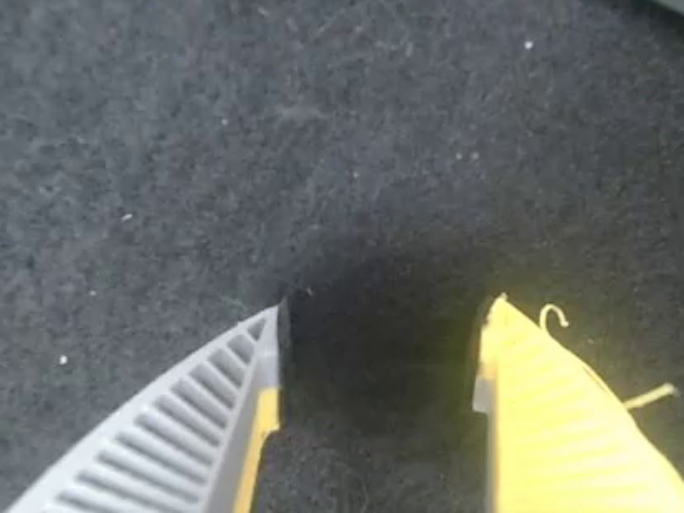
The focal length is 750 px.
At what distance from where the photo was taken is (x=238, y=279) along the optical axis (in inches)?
4.72

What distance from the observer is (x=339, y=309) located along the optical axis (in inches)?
4.81

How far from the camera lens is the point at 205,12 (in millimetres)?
104

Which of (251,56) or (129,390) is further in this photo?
(129,390)

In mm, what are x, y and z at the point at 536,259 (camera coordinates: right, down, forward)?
(31, 1, 120)

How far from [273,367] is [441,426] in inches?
1.53

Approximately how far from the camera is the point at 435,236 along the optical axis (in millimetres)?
118

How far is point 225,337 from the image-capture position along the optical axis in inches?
4.32

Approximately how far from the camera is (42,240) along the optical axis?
0.116 meters

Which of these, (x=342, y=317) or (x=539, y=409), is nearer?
(x=539, y=409)

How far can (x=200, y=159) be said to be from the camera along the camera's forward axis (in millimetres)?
112

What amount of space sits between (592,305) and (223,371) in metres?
0.061

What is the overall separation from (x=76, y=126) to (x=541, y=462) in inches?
3.07

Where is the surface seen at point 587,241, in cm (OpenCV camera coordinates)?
(3.9, -0.2, 11.9)

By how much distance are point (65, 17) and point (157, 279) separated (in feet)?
0.134

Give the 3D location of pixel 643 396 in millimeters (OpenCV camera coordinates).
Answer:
(52, 24, 131)

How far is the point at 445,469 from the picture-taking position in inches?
5.33

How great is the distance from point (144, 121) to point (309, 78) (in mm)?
25

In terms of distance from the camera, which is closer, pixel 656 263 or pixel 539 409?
pixel 539 409

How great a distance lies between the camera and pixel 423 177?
0.375 feet

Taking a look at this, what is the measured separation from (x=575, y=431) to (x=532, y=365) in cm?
1.4
